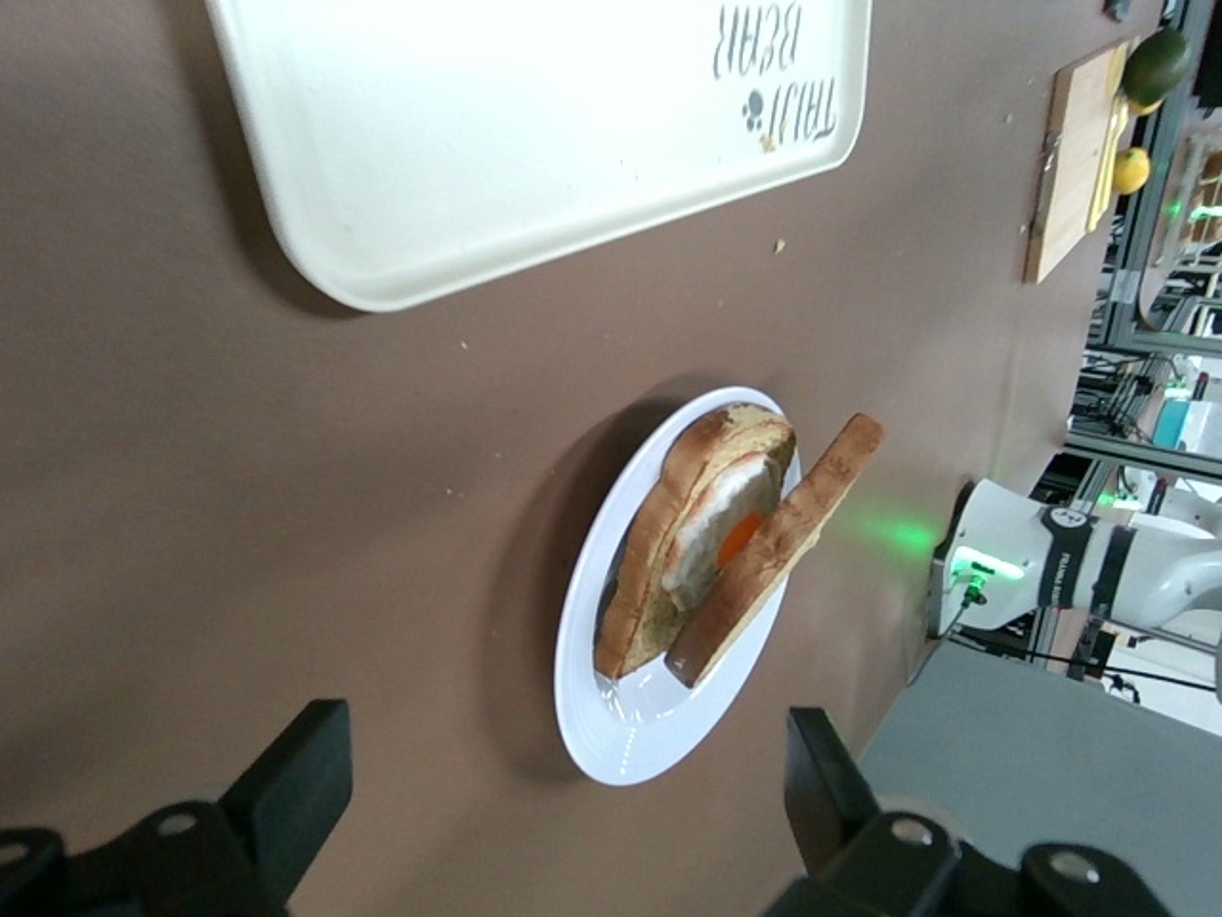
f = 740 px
What length does the brown wholemeal bread slice located at (736, 597) have? Answer in a sentence. Judging from the image, the brown wholemeal bread slice located at (736, 597) is about 161 millimeters long.
would the brown wholemeal bread slice located at (736, 597) be more than 40 millimeters across
Write 1 for yes and 0 for no. 0
Checking: how far is the white plate located at (631, 726) from my camera right now? Answer in a sentence. In camera coordinates, the white plate located at (631, 726) has a depth of 394 millimeters.
